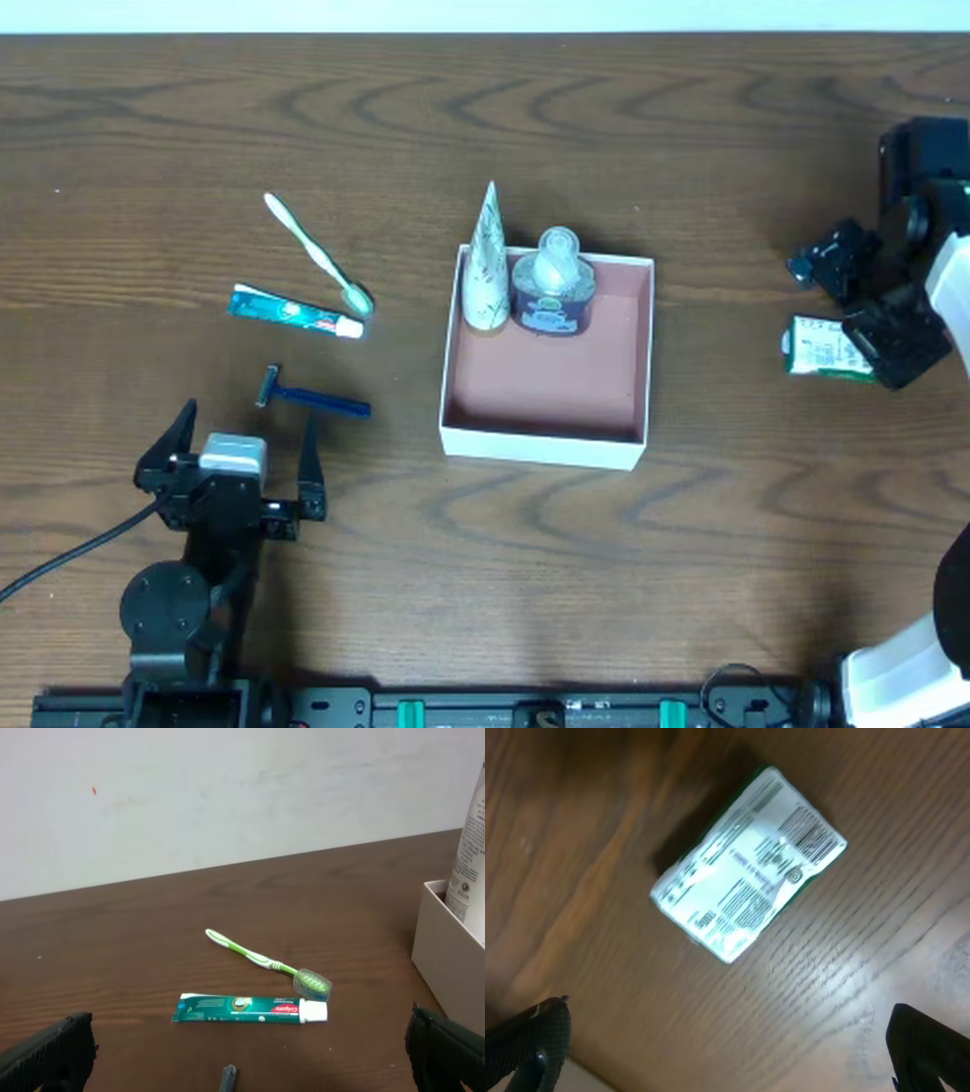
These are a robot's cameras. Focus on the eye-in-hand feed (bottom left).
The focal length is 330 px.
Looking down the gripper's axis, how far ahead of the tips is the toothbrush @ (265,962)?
22.6 centimetres.
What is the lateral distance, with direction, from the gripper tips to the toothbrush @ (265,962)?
Right by 2.4 centimetres.
